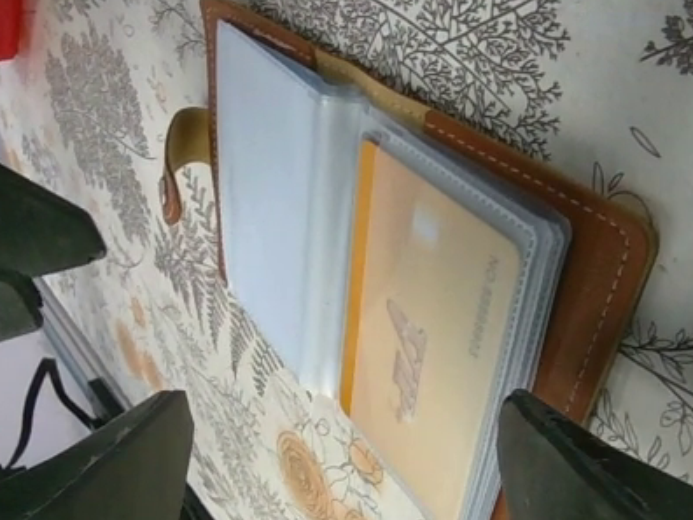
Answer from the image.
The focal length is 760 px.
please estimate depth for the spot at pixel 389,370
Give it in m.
0.190
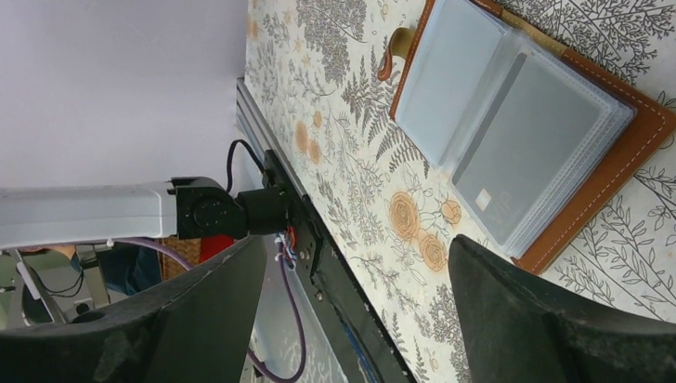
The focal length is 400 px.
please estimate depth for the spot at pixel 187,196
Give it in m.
0.464
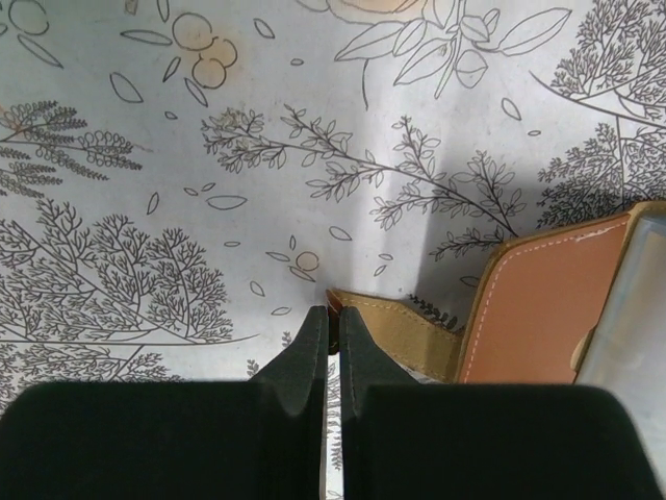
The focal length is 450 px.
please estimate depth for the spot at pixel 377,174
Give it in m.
0.134
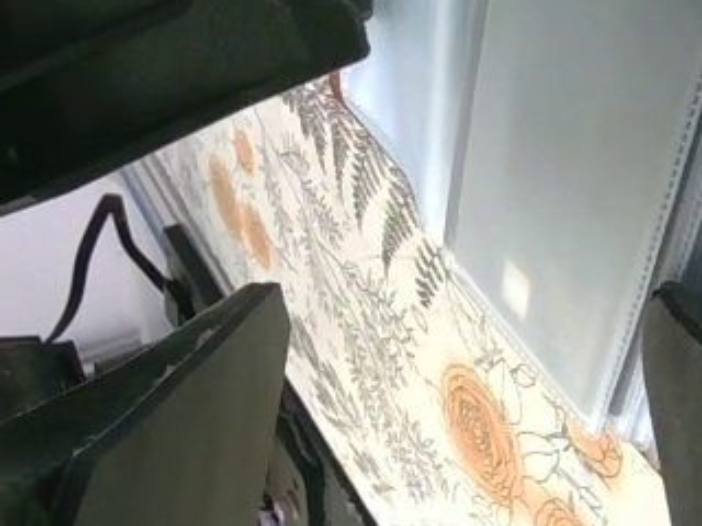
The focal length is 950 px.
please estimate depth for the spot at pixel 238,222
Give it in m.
0.429
